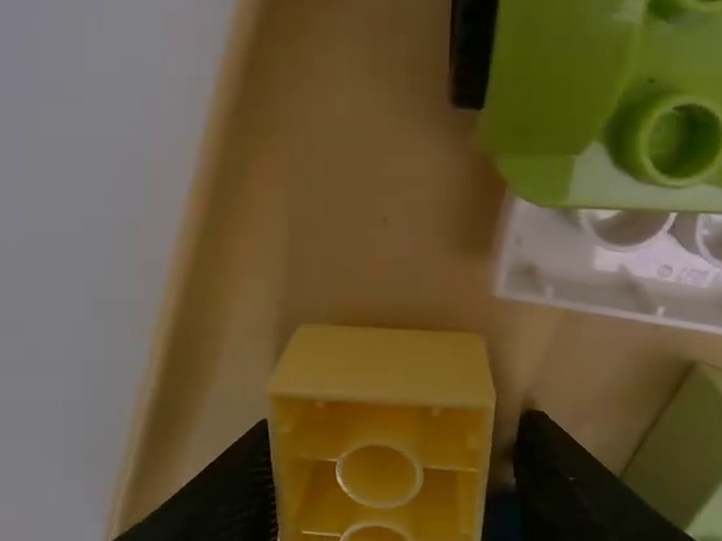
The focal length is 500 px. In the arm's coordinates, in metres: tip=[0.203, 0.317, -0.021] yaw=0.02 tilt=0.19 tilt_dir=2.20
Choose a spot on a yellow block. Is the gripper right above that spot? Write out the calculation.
Yellow block: at (378, 430)
Where the gripper would land: (401, 443)
Gap right in the picture ~ -0.001 m
Gap up in the picture ~ 0.015 m
Picture right, in the arm's axes = (cos(yaw), sin(yaw)) = (cos(0.02), sin(0.02)) = (1.000, 0.020)
Picture up, in the arm's axes = (-sin(yaw), cos(yaw)) = (-0.020, 1.000)
Move = gap right * picture right + gap up * picture up = -0.001 * (1.000, 0.020) + 0.015 * (-0.020, 1.000) = (-0.001, 0.015) m
Goal = tip + move = (0.203, 0.317) + (-0.001, 0.015) = (0.202, 0.332) m
Length of the move = sqrt((-0.001)**2 + 0.015**2) = 0.015 m
Lined up (within 0.02 m)? 0.015 < 0.02, so yes
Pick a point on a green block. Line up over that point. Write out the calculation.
Green block: at (594, 66)
Where the gripper would land: (401, 443)
Gap right in the picture ~ 0.023 m
Gap up in the picture ~ 0.065 m
Picture right, in the arm's axes = (cos(yaw), sin(yaw)) = (cos(0.02), sin(0.02)) = (1.000, 0.020)
Picture up, in the arm's axes = (-sin(yaw), cos(yaw)) = (-0.020, 1.000)
Move = gap right * picture right + gap up * picture up = 0.023 * (1.000, 0.020) + 0.065 * (-0.020, 1.000) = (0.022, 0.065) m
Goal = tip + move = (0.203, 0.317) + (0.022, 0.065) = (0.225, 0.382) m
Length of the move = sqrt(0.022**2 + 0.065**2) = 0.069 m
Lined up to begin with (within 0.02 m)? 0.069 >= 0.02, so no
